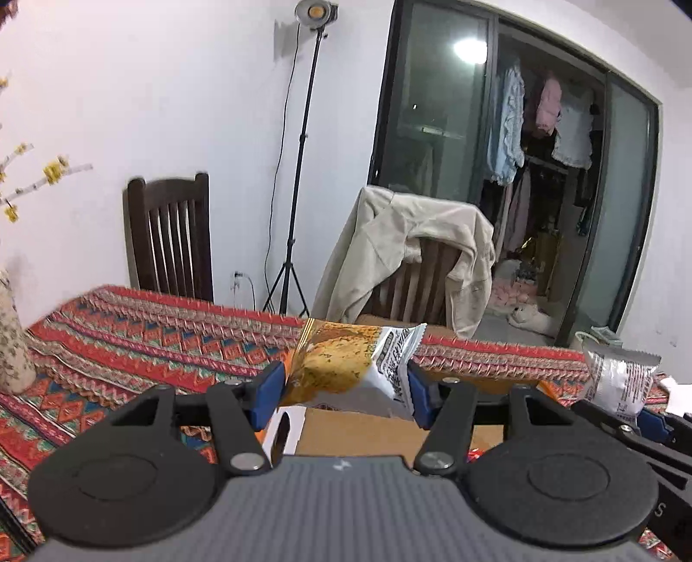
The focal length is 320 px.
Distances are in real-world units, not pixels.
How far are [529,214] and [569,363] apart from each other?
3.24 meters

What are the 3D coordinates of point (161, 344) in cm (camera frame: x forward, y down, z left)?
(43.4, 8.6, 28.0)

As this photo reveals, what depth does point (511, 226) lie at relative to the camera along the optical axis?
2.92m

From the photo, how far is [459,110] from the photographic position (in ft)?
5.52

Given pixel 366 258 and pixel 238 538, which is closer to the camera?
pixel 238 538

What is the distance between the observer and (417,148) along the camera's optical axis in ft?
5.88

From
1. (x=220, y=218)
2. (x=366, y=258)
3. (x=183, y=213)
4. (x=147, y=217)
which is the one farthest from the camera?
(x=220, y=218)

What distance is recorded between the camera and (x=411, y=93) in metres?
1.65

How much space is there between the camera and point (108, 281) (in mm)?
598

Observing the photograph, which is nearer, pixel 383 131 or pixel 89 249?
pixel 89 249

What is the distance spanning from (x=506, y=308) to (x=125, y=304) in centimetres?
302.2

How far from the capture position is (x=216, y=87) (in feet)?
2.96

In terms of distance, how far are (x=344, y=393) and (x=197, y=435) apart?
0.25 m

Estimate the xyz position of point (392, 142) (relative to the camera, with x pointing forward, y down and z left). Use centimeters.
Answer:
(175.7, -85.6, -28.7)

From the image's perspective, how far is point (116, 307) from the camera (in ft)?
1.65

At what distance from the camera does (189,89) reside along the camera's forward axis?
747 mm

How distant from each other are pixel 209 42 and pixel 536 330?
2882 mm
